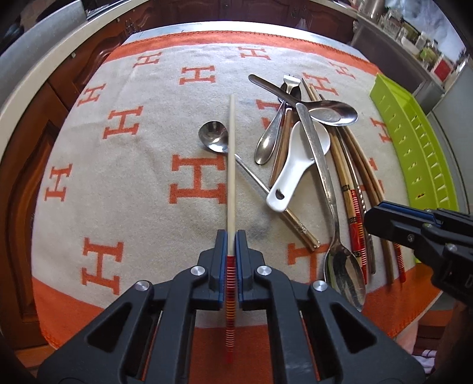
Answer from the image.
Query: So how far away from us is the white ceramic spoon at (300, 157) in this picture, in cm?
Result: 14.8 centimetres
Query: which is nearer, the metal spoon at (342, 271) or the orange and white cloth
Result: the metal spoon
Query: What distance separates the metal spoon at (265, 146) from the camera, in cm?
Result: 15.5 centimetres
